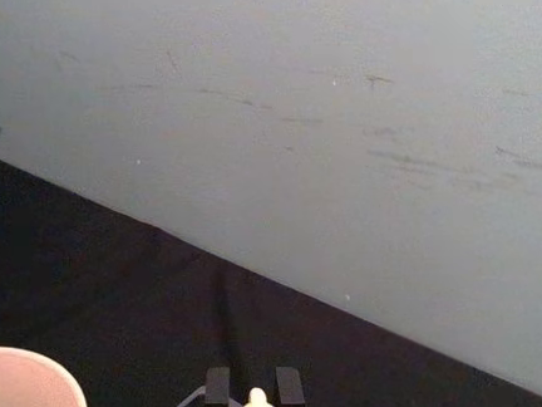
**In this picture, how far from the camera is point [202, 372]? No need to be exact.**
~391 mm.

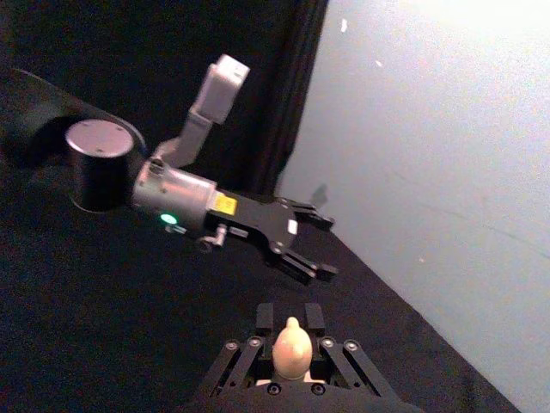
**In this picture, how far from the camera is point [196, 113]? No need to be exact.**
~278 mm.

